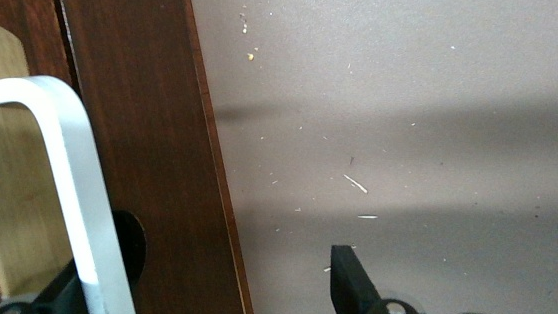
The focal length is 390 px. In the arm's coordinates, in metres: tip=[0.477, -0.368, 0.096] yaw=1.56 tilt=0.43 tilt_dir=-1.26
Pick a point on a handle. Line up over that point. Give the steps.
Handle: pixel (54, 104)
Spot straight below the gripper: (287, 176)
Error right in the image ≈ -0.027 m
Error up in the image ≈ 0.075 m
Image right, in the arm's axes = (cos(yaw), sin(yaw)) = (cos(1.56), sin(1.56)) = (0.011, 1.000)
Image up, in the arm's axes = (-sin(yaw), cos(yaw)) = (-1.000, 0.011)
Move = error right * image right + error up * image up = -0.027 * (0.011, 1.000) + 0.075 * (-1.000, 0.011) = (-0.075, -0.026) m
Goal = tip + move = (0.477, -0.368) + (-0.075, -0.026) = (0.402, -0.394) m
Distance to move = sqrt((-0.075)^2 + (-0.026)^2) = 0.079 m
Lined up already (within 0.02 m)? 0.079 >= 0.02, so no
